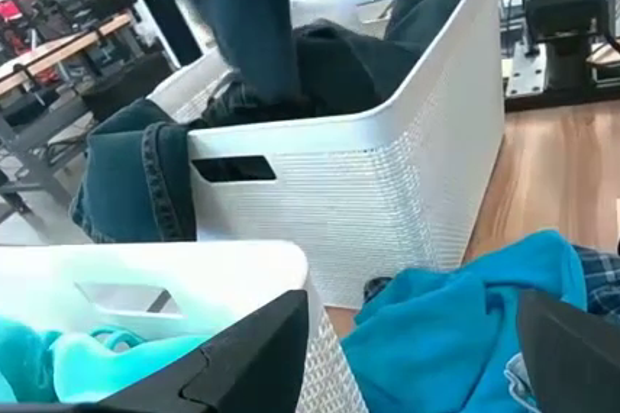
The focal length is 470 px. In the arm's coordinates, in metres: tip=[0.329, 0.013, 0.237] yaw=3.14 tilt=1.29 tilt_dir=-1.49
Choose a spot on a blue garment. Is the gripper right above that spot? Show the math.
Blue garment: pixel (474, 335)
Where the gripper would land: below the picture
Gap right in the picture ≈ 0.003 m
Gap up in the picture ≈ 0.146 m
Picture right, in the arm's axes = (cos(yaw), sin(yaw)) = (cos(3.14), sin(3.14)) = (-1.000, 0.002)
Picture up, in the arm's axes = (-sin(yaw), cos(yaw)) = (-0.002, -1.000)
Move = gap right · picture right + gap up · picture up = 0.003 · (-1.000, 0.002) + 0.146 · (-0.002, -1.000) = (-0.003, -0.146) m
Goal = tip + move = (0.329, 0.013) + (-0.003, -0.146) = (0.326, -0.133) m
Distance to move = √((-0.003)² + (-0.146)²) = 0.146 m
Lined up (within 0.02 m)? 0.146 ≥ 0.02, so no
